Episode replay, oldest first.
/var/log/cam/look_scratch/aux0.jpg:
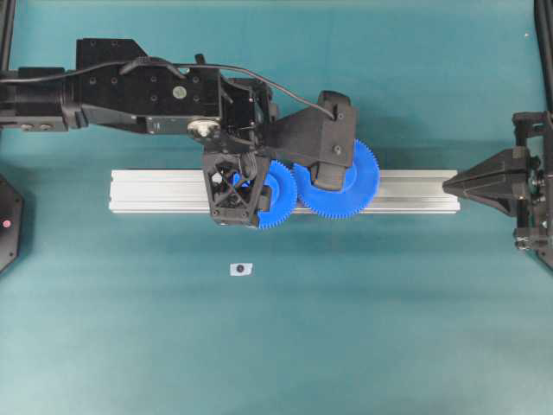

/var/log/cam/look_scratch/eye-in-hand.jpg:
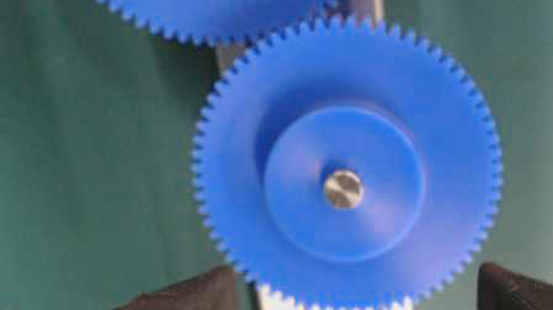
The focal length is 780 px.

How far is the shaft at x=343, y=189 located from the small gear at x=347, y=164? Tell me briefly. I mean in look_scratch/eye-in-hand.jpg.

Roughly 0.3 inches.

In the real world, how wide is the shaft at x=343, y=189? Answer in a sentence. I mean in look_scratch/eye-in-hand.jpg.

I'd estimate 0.4 inches.

